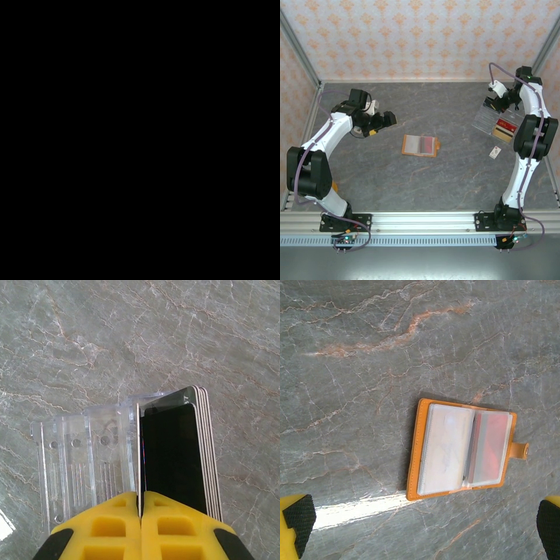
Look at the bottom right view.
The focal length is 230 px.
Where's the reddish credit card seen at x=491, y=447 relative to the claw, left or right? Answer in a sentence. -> Relative to the end effector, the reddish credit card seen at x=491, y=447 falls on the right.
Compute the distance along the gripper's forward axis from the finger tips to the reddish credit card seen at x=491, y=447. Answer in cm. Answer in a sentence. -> Measured along the approach axis, the fingertips are short of the reddish credit card seen at x=491, y=447 by 17.6cm.
